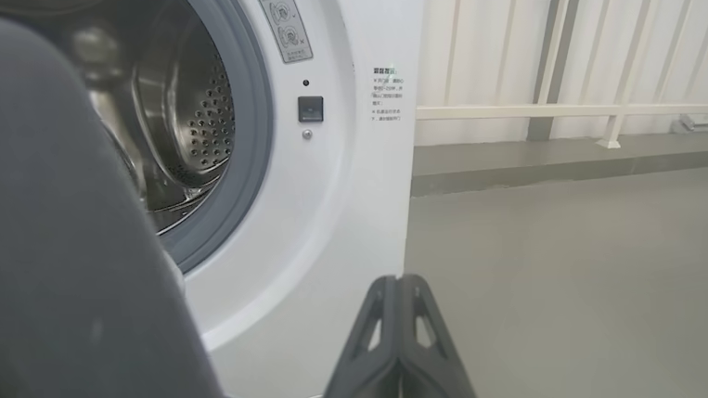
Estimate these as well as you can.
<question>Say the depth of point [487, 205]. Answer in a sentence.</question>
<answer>That's 130.0 cm.</answer>
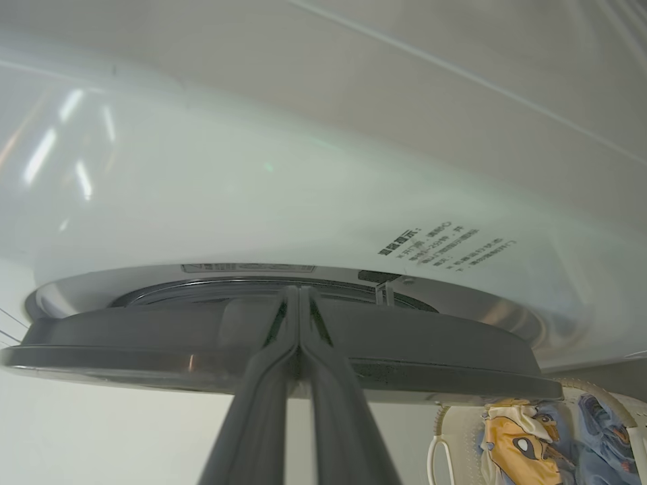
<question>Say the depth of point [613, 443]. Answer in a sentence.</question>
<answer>That's 39.7 cm.</answer>
